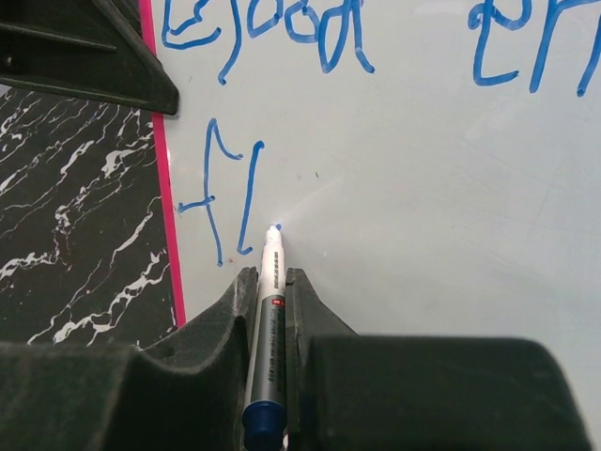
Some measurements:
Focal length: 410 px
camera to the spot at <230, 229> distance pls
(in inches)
8.5 in

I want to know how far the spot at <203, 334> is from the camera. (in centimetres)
8.5 cm

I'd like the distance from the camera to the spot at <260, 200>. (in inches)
8.1 in

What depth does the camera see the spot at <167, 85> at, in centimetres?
18.9 cm

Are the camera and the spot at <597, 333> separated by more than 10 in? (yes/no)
no

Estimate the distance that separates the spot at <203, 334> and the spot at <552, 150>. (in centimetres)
15.3 cm

